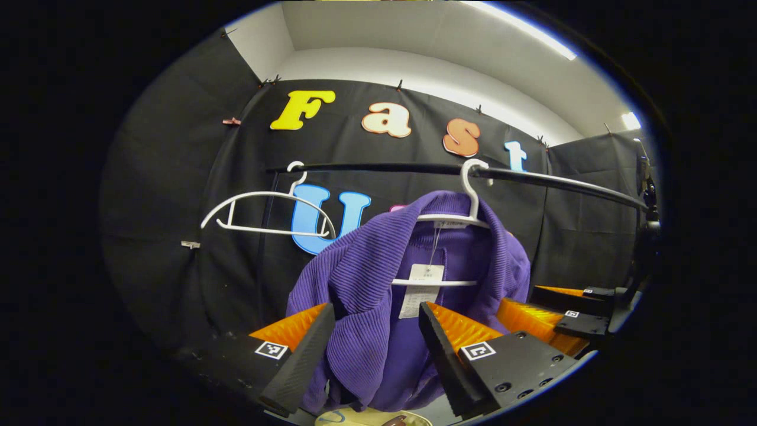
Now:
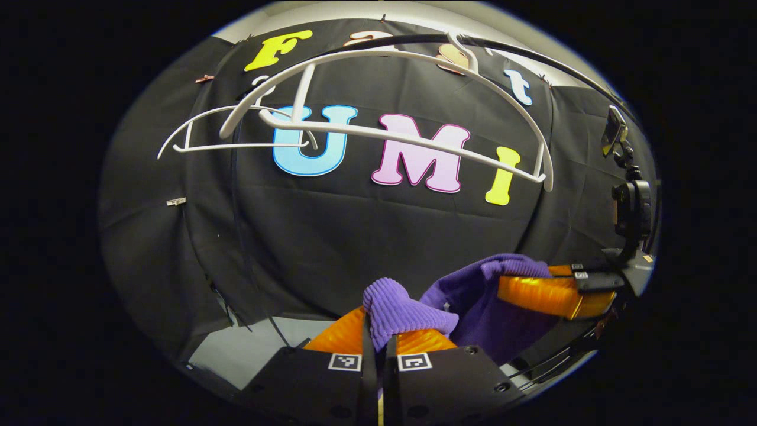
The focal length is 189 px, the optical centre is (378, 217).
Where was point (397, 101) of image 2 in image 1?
[406, 191]
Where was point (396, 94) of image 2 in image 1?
[406, 184]
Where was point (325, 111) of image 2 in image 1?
[342, 196]
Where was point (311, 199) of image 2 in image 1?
hidden
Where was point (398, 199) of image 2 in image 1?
hidden
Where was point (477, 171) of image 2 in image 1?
hidden
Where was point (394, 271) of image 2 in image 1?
hidden
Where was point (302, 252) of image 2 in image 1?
hidden
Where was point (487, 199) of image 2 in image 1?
hidden
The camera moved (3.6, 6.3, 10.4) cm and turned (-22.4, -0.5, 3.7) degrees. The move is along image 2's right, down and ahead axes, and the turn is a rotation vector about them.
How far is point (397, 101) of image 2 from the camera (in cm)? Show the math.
In image 1: (406, 191)
Lens distortion: too large to triangulate
Depth: about 56.1 cm
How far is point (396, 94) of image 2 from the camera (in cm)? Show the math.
In image 1: (406, 184)
Lens distortion: too large to triangulate
Depth: about 54.9 cm
